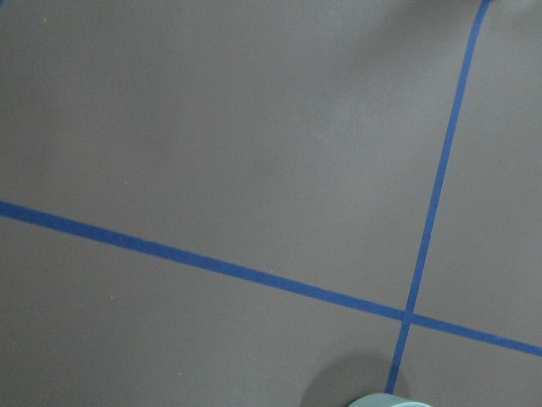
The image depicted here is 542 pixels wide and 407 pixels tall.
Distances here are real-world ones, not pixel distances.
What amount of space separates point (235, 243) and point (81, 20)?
0.20 m

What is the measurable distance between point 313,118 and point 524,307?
1.047 feet

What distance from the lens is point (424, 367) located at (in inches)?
15.10

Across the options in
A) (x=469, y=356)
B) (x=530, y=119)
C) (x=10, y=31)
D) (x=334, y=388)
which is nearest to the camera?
(x=10, y=31)

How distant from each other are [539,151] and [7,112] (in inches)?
20.10

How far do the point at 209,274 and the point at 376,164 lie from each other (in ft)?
0.59

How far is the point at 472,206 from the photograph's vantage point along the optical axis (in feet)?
1.33

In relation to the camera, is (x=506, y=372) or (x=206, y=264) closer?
(x=206, y=264)

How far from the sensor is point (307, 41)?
1.122 ft

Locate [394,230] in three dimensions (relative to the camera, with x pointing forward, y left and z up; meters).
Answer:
(0.372, -0.116, -0.024)

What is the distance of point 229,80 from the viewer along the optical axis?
1.042ft

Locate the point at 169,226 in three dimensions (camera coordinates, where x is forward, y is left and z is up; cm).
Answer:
(30.1, 7.7, -1.7)

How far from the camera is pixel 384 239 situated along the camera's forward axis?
36.8cm

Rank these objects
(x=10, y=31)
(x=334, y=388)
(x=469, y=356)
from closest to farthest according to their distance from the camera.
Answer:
(x=10, y=31), (x=334, y=388), (x=469, y=356)

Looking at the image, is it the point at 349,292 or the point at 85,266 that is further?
the point at 349,292

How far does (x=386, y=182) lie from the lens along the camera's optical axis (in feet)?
1.21

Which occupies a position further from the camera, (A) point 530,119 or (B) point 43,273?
(A) point 530,119

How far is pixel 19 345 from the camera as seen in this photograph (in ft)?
0.87

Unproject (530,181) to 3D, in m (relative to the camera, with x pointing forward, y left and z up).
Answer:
(0.435, -0.288, 0.026)

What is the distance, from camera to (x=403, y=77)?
37.6cm

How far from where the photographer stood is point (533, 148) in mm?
437

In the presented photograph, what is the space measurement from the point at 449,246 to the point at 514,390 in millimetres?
185

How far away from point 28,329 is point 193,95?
0.672 ft
